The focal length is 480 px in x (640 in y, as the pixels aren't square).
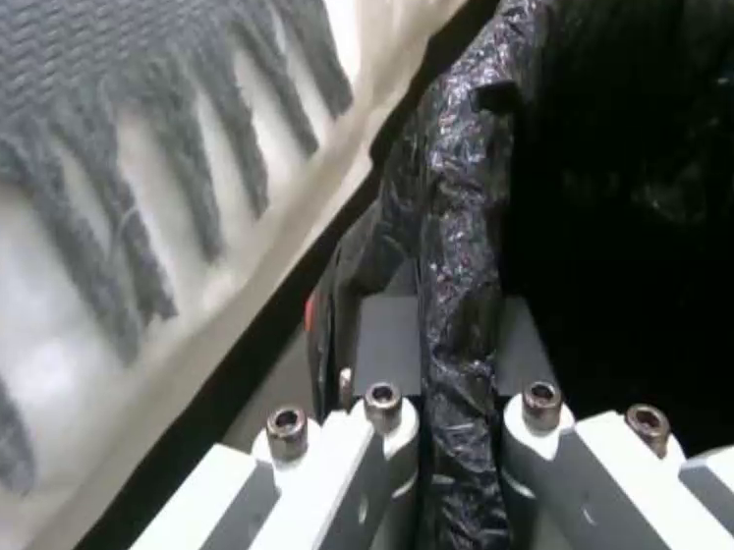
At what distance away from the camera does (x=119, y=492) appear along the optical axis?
0.298 meters

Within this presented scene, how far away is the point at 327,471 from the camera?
3.09 inches

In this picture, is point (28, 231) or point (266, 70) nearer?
point (28, 231)

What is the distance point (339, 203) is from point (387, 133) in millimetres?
223

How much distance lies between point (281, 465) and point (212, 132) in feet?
0.842

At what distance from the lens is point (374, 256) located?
149 mm

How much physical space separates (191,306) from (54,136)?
0.317 ft

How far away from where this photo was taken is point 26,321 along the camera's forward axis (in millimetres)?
223

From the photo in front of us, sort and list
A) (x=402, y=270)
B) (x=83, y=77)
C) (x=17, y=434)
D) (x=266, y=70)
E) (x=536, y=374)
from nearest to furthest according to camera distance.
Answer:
(x=536, y=374), (x=402, y=270), (x=17, y=434), (x=83, y=77), (x=266, y=70)

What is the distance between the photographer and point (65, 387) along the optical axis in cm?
23.6

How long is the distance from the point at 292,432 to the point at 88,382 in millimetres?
201

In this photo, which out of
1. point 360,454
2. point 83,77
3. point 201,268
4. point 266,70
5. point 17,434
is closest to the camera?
point 360,454

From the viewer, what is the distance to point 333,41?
0.416 meters

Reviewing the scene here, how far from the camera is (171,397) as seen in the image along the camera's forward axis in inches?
12.19

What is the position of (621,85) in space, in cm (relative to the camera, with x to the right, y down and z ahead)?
(8.3, -4.6, 15.3)

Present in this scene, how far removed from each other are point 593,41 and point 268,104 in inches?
10.20

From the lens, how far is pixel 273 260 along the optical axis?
37.1 cm

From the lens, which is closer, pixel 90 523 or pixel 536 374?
pixel 536 374

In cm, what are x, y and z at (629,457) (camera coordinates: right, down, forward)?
(4.2, 2.2, 7.4)

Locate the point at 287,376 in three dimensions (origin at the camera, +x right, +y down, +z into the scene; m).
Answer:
(-0.076, 0.074, 0.470)

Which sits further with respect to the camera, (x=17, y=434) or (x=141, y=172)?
(x=141, y=172)

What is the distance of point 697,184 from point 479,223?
122 mm

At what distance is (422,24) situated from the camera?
0.647 metres
